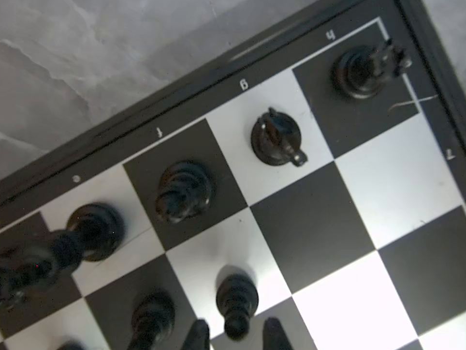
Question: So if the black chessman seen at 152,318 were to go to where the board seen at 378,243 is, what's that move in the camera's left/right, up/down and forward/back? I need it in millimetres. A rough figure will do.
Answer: Right 83mm, up 24mm, forward 5mm

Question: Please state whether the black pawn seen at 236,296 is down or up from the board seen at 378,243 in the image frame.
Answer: Down

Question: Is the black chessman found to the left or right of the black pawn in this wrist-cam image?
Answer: Left

